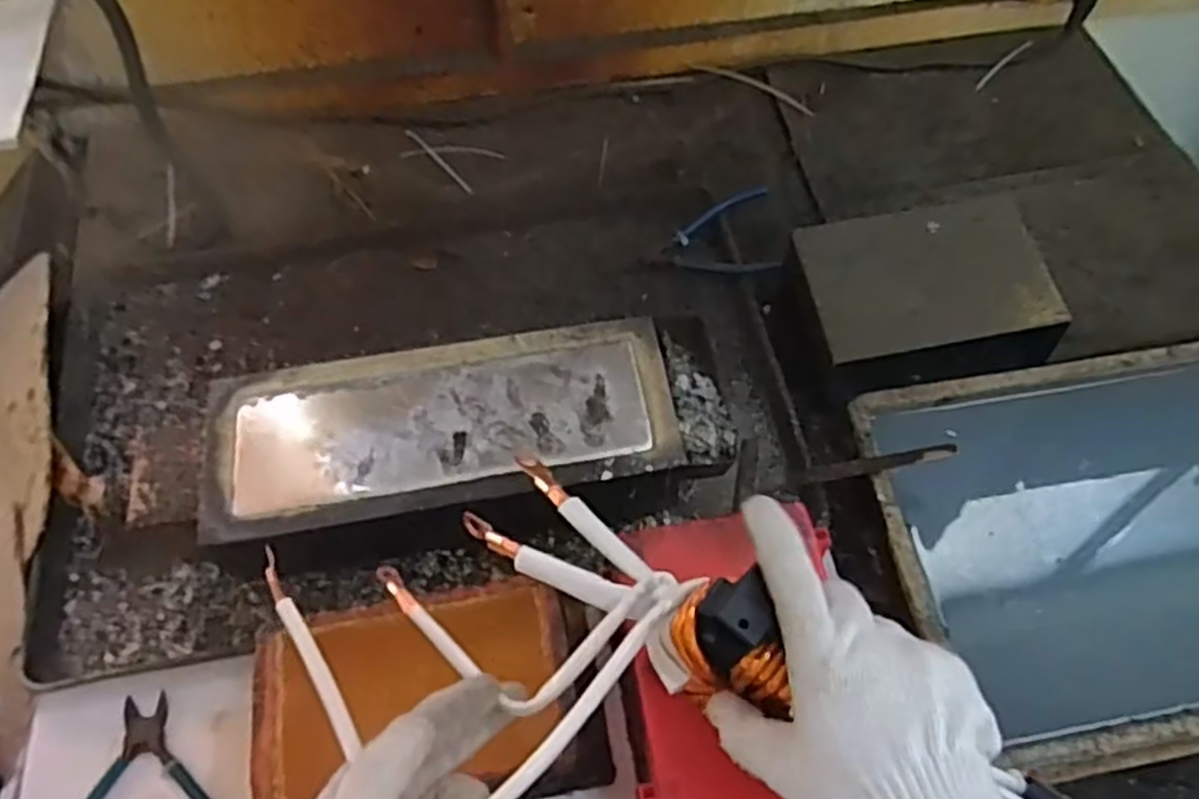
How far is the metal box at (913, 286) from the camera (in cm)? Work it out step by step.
Edge pixels: (799, 321), (1051, 273)
Actual size ≈ 22.9 cm
Apparent size = √((1051 − 799)² + (321 − 273)²) = 257 px
Focal length ≈ 840 px
Distance from the camera = focal length × actual size / apparent size = 840 × 22.9 / 257 = 74.8 cm
